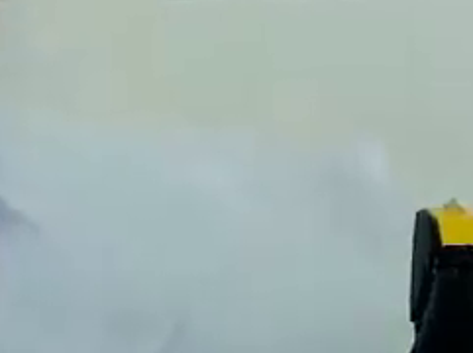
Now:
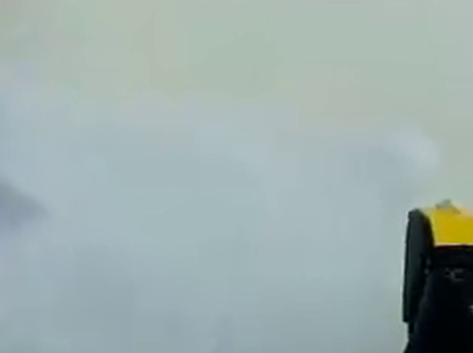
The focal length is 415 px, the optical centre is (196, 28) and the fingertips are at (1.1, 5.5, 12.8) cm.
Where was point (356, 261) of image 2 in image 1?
[345, 268]
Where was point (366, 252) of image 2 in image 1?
[355, 258]
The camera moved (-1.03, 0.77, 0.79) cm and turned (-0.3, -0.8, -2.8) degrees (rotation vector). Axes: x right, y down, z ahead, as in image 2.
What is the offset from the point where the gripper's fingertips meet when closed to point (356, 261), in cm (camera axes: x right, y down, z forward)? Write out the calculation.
Match in image 1: (345, 268)
Lens distortion: too large to triangulate
Estimated depth ≈ 13.4 cm
Right of the camera ≈ 6.2 cm
Down from the camera ≈ 9.1 cm
From the fingertips = (right, down, depth) − fingertips = (6.2, 9.1, 13.4) − (1.1, 5.5, 12.8) = (5.1, 3.6, 0.6) cm
Is that point where the fingertips would close? no
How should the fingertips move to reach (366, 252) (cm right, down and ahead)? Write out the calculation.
Match in image 1: (355, 258)
Lens distortion: too large to triangulate
Estimated depth ≈ 13.8 cm
Right of the camera ≈ 6.8 cm
Down from the camera ≈ 8.9 cm
From the fingertips = (right, down, depth) − fingertips = (6.8, 8.9, 13.8) − (1.1, 5.5, 12.8) = (5.7, 3.4, 1.0) cm
Is that point where the fingertips would close? no
